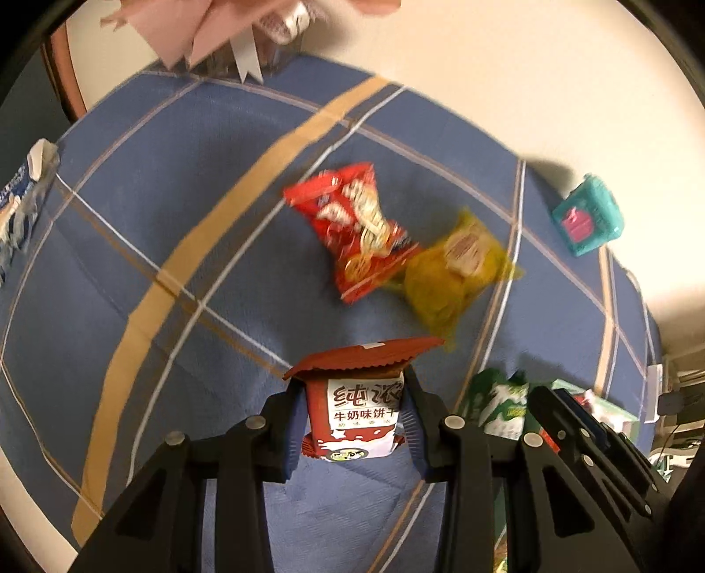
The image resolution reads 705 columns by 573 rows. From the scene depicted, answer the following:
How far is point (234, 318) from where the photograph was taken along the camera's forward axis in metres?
0.161

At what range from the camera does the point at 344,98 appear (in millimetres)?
246

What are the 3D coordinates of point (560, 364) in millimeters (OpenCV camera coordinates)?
(207, 61, 205)

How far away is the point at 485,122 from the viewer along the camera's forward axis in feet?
0.912

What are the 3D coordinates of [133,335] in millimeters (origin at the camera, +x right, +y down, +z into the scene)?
(-147, 22, 140)

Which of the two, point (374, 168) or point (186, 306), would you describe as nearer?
point (186, 306)

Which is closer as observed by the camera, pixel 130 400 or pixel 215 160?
pixel 130 400

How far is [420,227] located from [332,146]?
0.109 m

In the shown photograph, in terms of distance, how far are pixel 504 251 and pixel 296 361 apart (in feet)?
0.675

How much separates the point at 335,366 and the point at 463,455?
53mm

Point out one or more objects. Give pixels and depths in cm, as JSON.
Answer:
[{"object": "blue checked tablecloth", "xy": [176, 221], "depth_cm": 16.9}, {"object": "red-and-white milk biscuit packet", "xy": [359, 412], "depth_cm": 10.5}, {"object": "red noodle snack bag", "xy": [357, 225], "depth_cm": 15.7}, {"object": "yellow snack bag", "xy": [454, 269], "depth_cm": 15.5}]

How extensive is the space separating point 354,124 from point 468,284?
0.198m

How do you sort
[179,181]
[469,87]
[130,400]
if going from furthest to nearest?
[469,87]
[179,181]
[130,400]

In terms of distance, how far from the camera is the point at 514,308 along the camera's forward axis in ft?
0.682

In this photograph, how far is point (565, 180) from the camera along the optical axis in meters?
0.276

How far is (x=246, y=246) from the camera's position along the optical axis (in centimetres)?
17.6

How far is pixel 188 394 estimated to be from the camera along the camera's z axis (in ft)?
0.462

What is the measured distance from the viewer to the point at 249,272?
17.1cm
